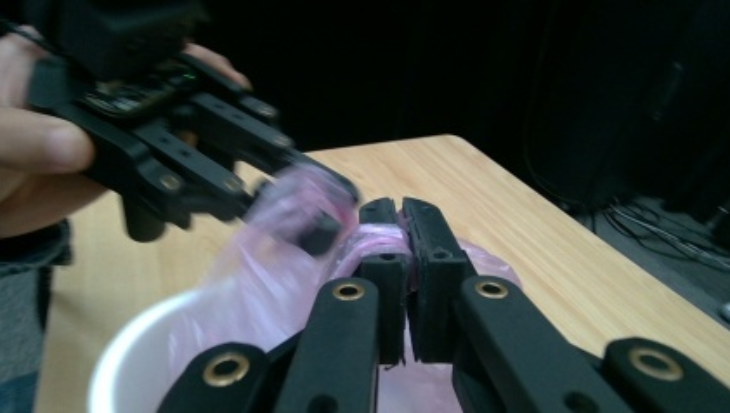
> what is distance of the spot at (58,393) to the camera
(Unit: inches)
About 10.4 inches
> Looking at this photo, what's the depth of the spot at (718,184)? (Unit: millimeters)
About 1703 millimeters
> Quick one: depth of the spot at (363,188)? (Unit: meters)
About 0.518 meters
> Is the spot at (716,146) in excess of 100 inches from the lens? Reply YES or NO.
NO
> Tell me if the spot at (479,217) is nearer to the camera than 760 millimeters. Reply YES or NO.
YES
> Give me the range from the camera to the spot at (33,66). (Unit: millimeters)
About 143 millimeters
